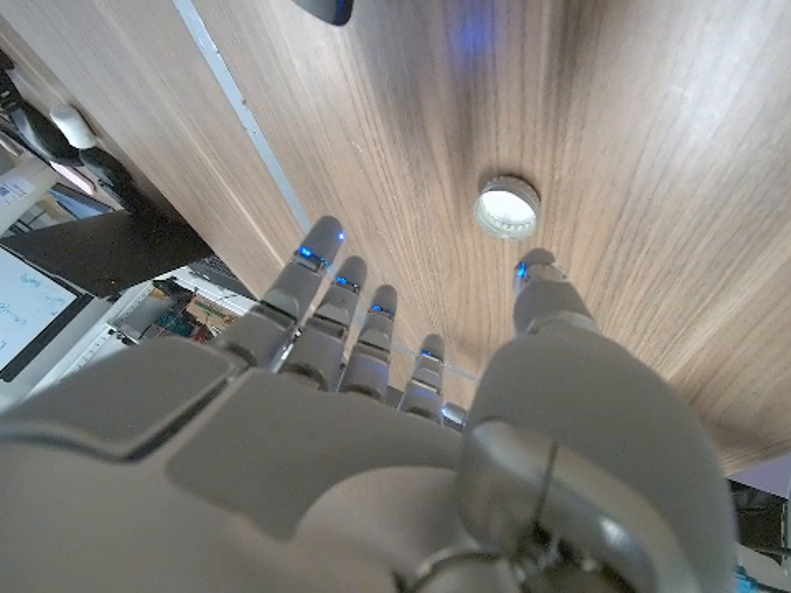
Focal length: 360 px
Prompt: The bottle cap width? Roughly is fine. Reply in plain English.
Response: Close to 4 centimeters.

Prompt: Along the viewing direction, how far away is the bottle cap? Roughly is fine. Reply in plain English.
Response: It's about 22 centimeters away.

